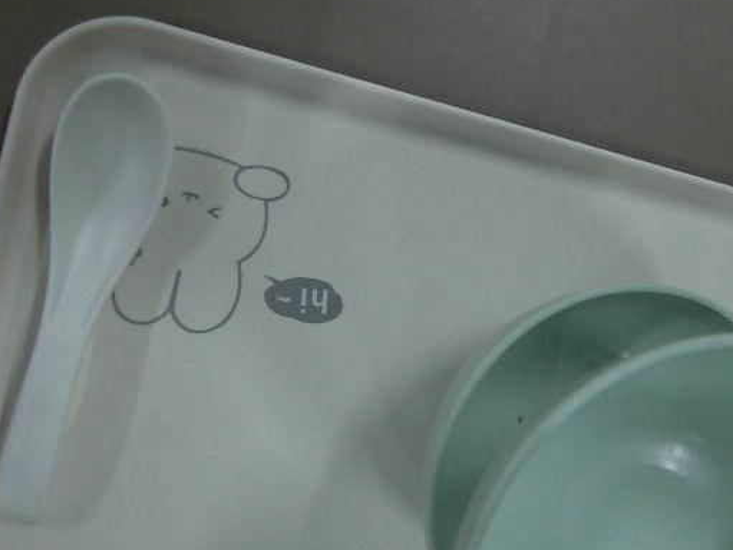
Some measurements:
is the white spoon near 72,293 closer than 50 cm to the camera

yes

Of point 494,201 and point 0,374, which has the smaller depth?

point 0,374

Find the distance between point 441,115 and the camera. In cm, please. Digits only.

24.5

